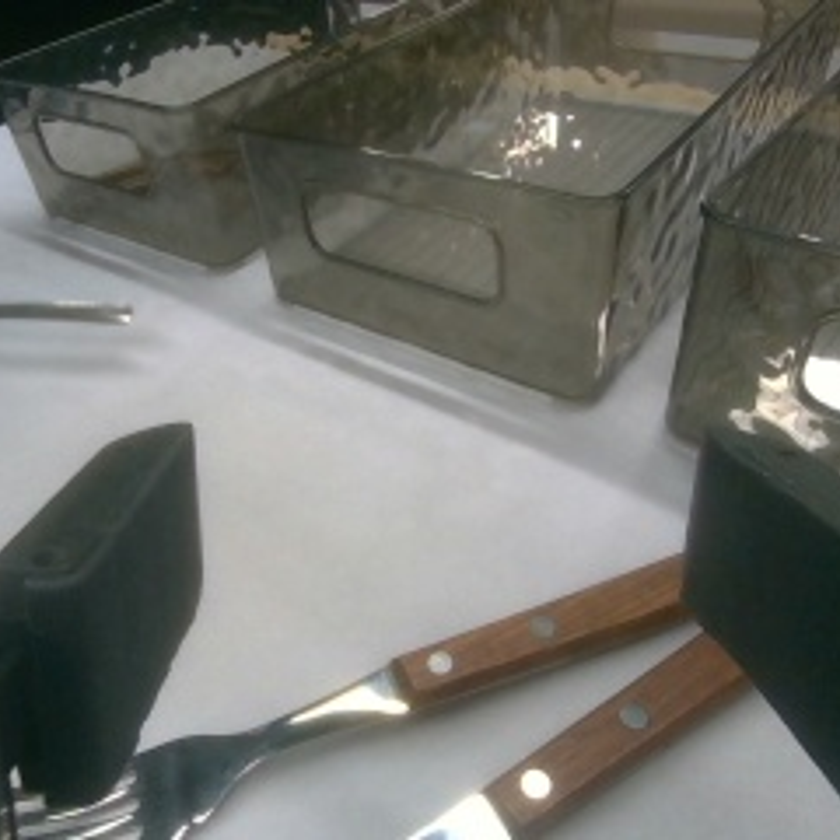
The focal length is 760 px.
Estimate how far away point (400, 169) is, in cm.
24.1
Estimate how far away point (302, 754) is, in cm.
18.1
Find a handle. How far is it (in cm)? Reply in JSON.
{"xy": [617, 610], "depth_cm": 18.8}
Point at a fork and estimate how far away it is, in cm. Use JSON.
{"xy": [180, 778], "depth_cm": 17.4}
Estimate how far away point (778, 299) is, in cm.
18.9
